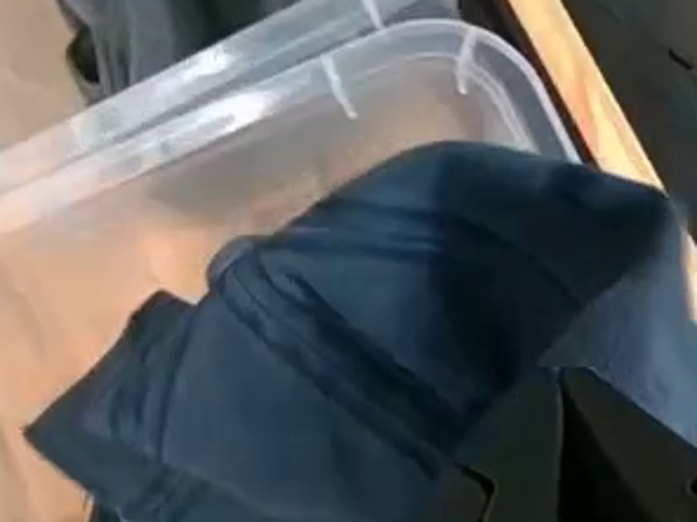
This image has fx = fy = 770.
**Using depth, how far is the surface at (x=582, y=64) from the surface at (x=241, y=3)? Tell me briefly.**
That's roughly 0.158 m.

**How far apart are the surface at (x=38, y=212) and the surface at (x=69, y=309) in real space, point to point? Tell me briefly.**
I get 0.162 m.

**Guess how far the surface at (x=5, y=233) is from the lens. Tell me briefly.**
Roughly 0.231 m from the viewpoint.

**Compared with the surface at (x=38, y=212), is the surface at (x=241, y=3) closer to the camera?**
No.

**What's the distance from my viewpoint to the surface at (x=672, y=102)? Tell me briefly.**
About 0.670 m.

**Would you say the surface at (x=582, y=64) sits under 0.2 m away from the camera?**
No.

